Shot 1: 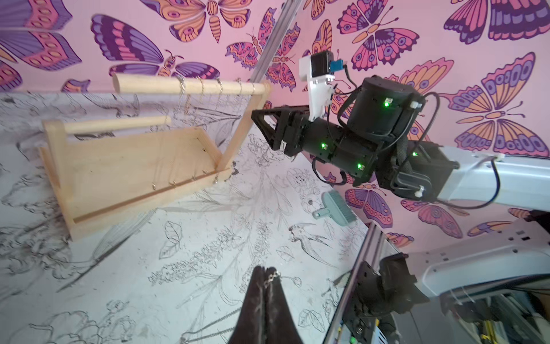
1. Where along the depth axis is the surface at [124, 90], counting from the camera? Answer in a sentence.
The estimated depth of the surface at [124, 90] from the camera is 19.1 centimeters.
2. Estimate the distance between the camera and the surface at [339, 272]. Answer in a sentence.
Looking through the camera, the surface at [339, 272] is about 49.5 centimeters away.
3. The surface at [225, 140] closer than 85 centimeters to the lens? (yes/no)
yes
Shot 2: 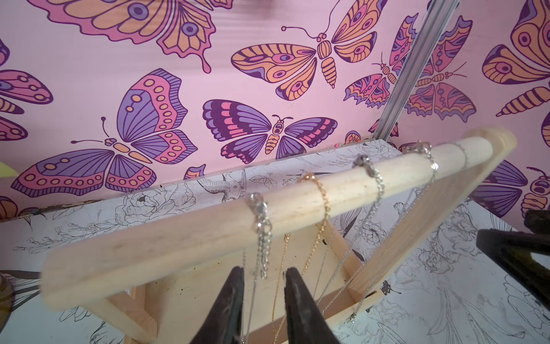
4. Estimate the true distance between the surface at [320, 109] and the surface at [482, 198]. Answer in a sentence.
The surface at [482, 198] lies at a distance from the surface at [320, 109] of about 44.1 centimeters.
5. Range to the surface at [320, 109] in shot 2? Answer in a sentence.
The distance between the lens and the surface at [320, 109] in shot 2 is 50.7 centimeters.
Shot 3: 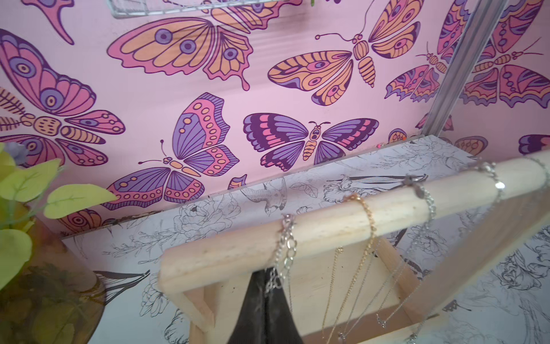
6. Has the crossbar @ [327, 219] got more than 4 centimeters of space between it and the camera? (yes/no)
yes
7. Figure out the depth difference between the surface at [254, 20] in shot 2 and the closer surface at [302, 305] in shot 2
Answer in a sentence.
Relative to the surface at [302, 305] in shot 2, the surface at [254, 20] in shot 2 is further back by 27.0 centimeters.
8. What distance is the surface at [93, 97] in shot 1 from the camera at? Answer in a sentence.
By my estimate, the surface at [93, 97] in shot 1 is 44.7 centimeters from the camera.
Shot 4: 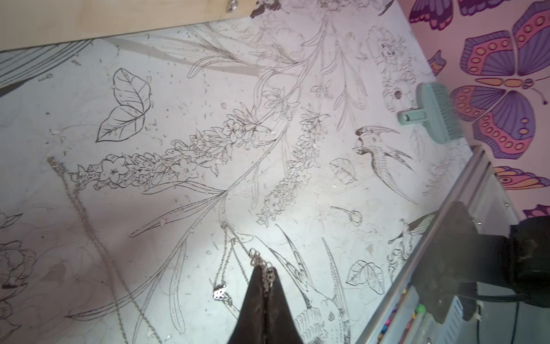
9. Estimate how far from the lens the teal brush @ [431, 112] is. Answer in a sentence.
Seen from the camera, the teal brush @ [431, 112] lies at a depth of 37.9 centimeters.
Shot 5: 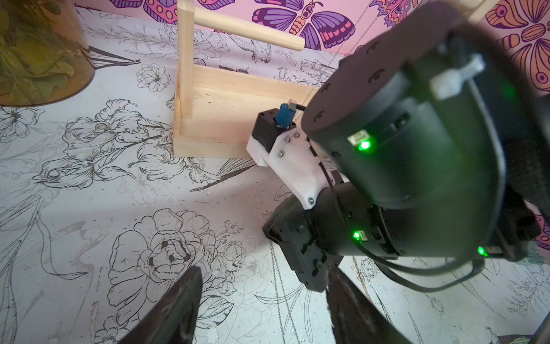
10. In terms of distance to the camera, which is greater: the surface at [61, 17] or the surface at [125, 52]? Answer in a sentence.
Given the surface at [61, 17] and the surface at [125, 52], the farther one from the lens is the surface at [125, 52].
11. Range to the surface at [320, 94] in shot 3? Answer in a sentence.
The depth at the surface at [320, 94] in shot 3 is 43.4 centimeters.
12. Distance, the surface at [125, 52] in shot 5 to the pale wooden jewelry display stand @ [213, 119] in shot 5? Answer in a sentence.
Measured point to point, the surface at [125, 52] in shot 5 and the pale wooden jewelry display stand @ [213, 119] in shot 5 are 19.2 centimeters apart.
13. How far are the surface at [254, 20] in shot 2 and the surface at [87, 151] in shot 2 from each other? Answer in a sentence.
Measured point to point, the surface at [254, 20] in shot 2 and the surface at [87, 151] in shot 2 are 36.6 centimeters apart.
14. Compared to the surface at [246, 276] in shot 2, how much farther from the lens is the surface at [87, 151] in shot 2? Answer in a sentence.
The distance from the camera to the surface at [87, 151] in shot 2 exceeds that to the surface at [246, 276] in shot 2 by 4.9 centimeters.
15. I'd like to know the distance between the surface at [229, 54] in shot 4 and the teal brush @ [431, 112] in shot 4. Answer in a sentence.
The teal brush @ [431, 112] in shot 4 lies at a distance from the surface at [229, 54] in shot 4 of about 40.2 centimeters.
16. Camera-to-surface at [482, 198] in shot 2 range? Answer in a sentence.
By my estimate, the surface at [482, 198] in shot 2 is 46.8 centimeters from the camera.
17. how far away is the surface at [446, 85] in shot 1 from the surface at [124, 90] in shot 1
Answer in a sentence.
A straight line from the surface at [124, 90] in shot 1 to the surface at [446, 85] in shot 1 would be 70.2 centimeters long.
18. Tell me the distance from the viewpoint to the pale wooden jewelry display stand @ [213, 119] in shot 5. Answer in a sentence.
The pale wooden jewelry display stand @ [213, 119] in shot 5 has a depth from the camera of 32.3 centimeters.
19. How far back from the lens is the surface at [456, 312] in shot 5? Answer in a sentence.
The surface at [456, 312] in shot 5 appears at a camera distance of 29.1 centimeters.
